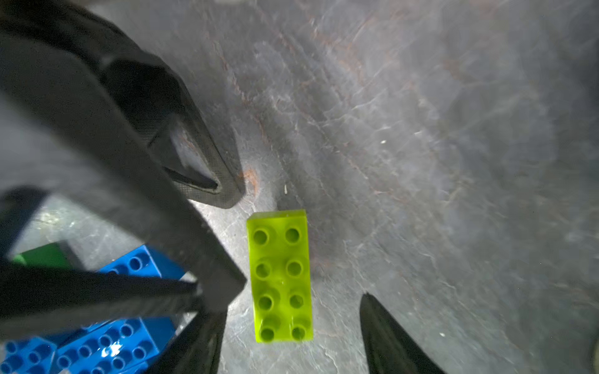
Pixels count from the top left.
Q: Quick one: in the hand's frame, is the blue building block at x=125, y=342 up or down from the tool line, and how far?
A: down 2.3 inches
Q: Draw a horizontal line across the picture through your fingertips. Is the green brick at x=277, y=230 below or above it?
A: above
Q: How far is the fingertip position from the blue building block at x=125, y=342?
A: 5.0 inches
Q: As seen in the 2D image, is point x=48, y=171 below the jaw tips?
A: no
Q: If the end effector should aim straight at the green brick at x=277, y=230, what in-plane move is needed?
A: left 0.4 inches and up 0.8 inches
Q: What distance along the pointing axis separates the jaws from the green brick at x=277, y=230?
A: 1.0 inches
